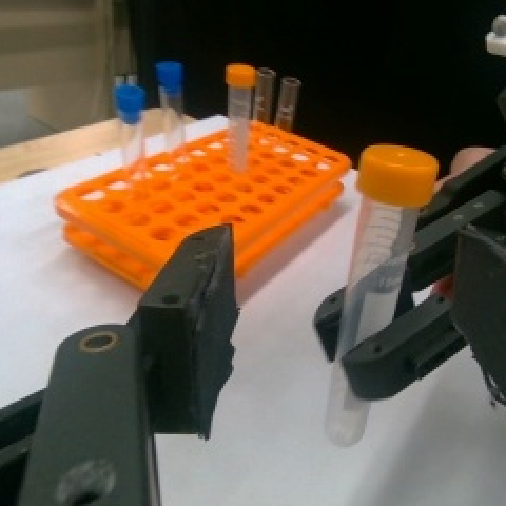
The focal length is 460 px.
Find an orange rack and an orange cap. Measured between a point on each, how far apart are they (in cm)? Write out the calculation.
Orange rack: at (129, 211), depth ≈ 30.6 cm
Orange cap: at (397, 169), depth ≈ 11.9 cm
Offset in the image plane ≈ 13.9 cm
Depth offset = 30.6 − 11.9 = 18.7 cm
Total distance = √(offset in the image plane² + depth offset²) = √(13.9² + 18.7²) = 23.3 cm
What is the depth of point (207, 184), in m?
0.356
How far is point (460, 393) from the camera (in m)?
0.290
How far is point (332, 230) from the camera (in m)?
0.423
